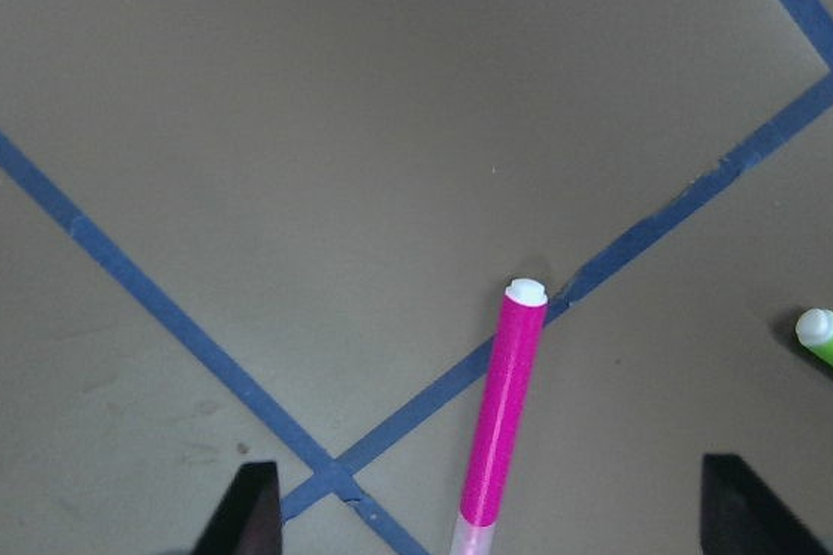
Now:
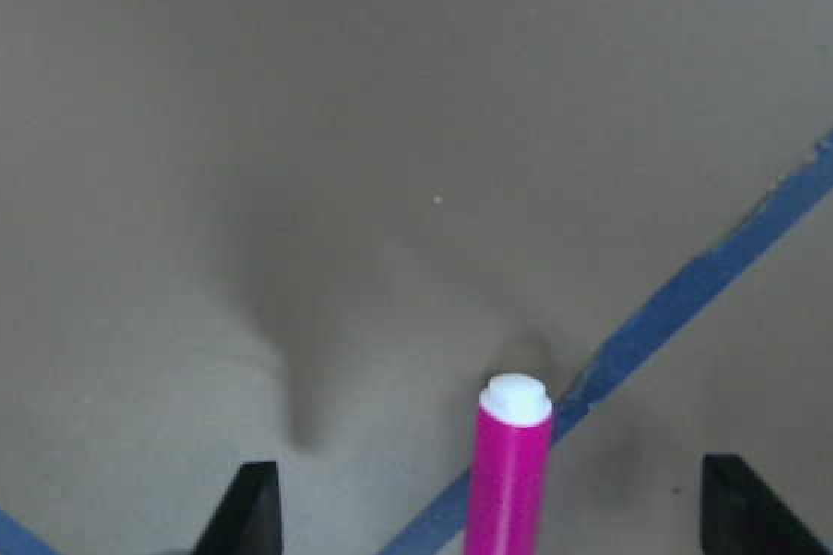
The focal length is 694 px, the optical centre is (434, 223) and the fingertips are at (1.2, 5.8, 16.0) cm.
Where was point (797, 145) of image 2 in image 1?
[709, 158]
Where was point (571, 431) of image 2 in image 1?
[557, 319]
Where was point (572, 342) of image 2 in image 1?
[564, 263]
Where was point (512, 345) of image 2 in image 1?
[528, 261]
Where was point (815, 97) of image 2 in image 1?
[722, 131]
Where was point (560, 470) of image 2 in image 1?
[548, 343]
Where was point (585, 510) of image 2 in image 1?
[561, 370]
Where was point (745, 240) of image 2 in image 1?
[673, 212]
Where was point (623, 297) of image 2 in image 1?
[597, 239]
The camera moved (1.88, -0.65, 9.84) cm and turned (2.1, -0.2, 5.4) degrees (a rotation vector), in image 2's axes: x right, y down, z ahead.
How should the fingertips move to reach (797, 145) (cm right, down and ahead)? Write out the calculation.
In image 1: (709, 158)
Lens distortion: small
With the camera's turn undone = (709, 158) rotated by (-2.1, 0.2, -5.4) degrees = (705, 158)
Parallax in x = 705 - 797 = -92 px
Pixels from centre = 705 - 434 = 271 px
Depth = (focal length * move right - pixels from centre * move ahead) / parallax = (694 * 1.88 - 271 * 9.84) / (-92) = (1304.72 - 2666.64) / (-92) = -1361.92 / (-92) = 14.8 cm
Right of the camera = (x - centre x) * depth / focal length = (797 - 434) * 14.8 / 694 = 7.7 cm
Down from the camera = (y - centre y) * depth / focal length = (145 - 223) * 14.8 / 694 = -1.7 cm
From the fingertips = (right, down, depth) - fingertips = (7.7, -1.7, 14.8) - (1.2, 5.8, 16.0) = (6.5, -7.5, -1.2) cm
Between the fingers? no
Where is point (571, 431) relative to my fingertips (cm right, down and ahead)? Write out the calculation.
In image 1: (557, 319)
Lens distortion: small
With the camera's turn undone = (557, 319) rotated by (-2.1, 0.2, -5.4) degrees = (570, 333)
Parallax in y = 333 - 431 = -98 px
Pixels from centre = 333 - 223 = 110 px
Depth = (focal length * move down - pixels from centre * move ahead) / parallax = (694 * (-0.65) - 110 * 9.84) / (-98) = (-451.1 - 1082.4) / (-98) = -1533.5 / (-98) = 15.6 cm
Right of the camera = (x - centre x) * depth / focal length = (571 - 434) * 15.6 / 694 = 3.1 cm
Down from the camera = (y - centre y) * depth / focal length = (431 - 223) * 15.6 / 694 = 4.7 cm
From the fingertips = (right, down, depth) - fingertips = (3.1, 4.7, 15.6) - (1.2, 5.8, 16.0) = (1.9, -1.1, -0.4) cm
Between the fingers? maybe
